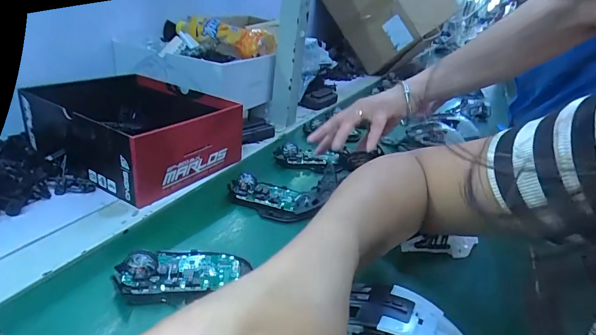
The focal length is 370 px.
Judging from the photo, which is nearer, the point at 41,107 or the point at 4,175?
the point at 4,175

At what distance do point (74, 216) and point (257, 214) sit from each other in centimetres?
20.4

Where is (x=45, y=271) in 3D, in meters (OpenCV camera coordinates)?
(-0.224, 0.092, 0.328)

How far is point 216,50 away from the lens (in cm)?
69.5

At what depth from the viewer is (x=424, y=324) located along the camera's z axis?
28.0cm

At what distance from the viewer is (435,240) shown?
0.405 metres

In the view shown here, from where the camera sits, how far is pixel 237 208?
45.2cm

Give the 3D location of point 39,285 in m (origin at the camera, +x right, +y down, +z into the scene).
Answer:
(-0.223, 0.102, 0.318)

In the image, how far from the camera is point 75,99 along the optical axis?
0.584 meters

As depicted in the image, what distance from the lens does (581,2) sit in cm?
41.4

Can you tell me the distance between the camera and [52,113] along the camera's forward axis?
460mm

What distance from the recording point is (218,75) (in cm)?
59.1

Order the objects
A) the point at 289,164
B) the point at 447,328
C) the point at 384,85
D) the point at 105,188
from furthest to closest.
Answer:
the point at 384,85
the point at 289,164
the point at 105,188
the point at 447,328

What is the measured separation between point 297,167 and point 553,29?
36.6 cm

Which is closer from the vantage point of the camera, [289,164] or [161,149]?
[161,149]

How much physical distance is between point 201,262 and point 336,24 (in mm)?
1130

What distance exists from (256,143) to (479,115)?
590 mm

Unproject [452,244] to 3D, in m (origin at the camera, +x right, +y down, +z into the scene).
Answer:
(0.170, 0.085, 0.406)

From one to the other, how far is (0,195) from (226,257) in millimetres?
245

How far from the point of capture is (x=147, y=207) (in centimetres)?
43.2

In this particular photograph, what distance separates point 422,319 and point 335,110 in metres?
0.565

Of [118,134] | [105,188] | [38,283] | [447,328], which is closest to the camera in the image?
[447,328]

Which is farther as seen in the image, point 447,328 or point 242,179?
point 242,179
